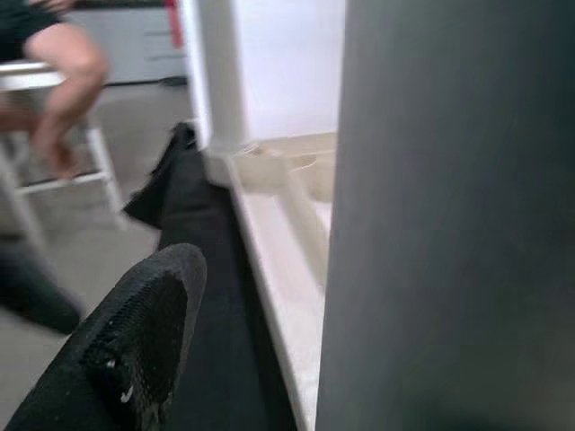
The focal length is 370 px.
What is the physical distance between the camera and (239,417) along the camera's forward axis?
16.7 centimetres

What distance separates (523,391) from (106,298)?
0.227ft

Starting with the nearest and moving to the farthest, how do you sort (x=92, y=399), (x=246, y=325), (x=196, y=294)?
(x=92, y=399) → (x=196, y=294) → (x=246, y=325)

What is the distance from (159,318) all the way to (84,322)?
13 millimetres

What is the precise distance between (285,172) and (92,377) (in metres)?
0.274

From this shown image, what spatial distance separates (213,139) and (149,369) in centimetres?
32.3

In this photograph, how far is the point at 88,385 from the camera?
0.182 feet

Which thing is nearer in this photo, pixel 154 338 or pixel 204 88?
pixel 154 338

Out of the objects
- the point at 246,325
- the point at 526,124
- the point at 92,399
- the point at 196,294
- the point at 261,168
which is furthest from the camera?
the point at 261,168

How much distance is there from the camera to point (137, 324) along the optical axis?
0.064m

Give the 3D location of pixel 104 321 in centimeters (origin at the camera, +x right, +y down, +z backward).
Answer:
(-3.2, 1.9, -6.2)

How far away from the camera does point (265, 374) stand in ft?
0.608

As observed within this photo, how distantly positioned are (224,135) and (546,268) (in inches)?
14.09

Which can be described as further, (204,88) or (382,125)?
(204,88)

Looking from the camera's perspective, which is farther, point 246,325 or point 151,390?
point 246,325

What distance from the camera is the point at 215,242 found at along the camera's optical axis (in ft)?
0.894

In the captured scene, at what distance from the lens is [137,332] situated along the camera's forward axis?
63 millimetres

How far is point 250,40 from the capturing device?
1.173ft

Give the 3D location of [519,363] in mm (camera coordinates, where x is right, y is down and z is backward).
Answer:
(28, 19, -44)

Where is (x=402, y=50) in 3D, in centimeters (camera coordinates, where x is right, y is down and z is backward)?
(1.3, -1.9, -4.3)

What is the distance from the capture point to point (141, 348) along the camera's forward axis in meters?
0.064

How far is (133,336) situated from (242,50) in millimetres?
347

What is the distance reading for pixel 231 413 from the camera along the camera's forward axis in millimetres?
169
